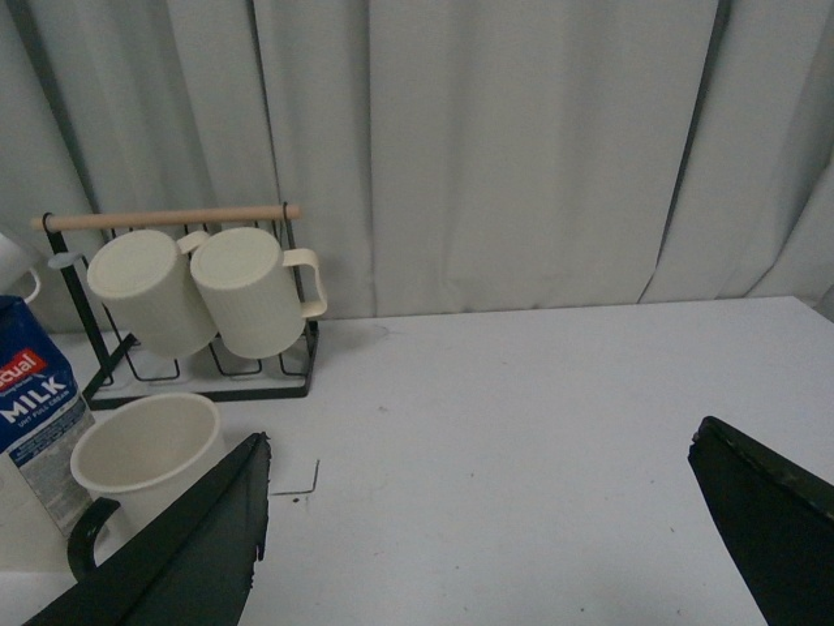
What would you say the width of the small white cup located at (241, 274) is?
Roughly 10.0cm.
depth of the small white cup located at (241, 274)
Somewhere near 42.1cm.
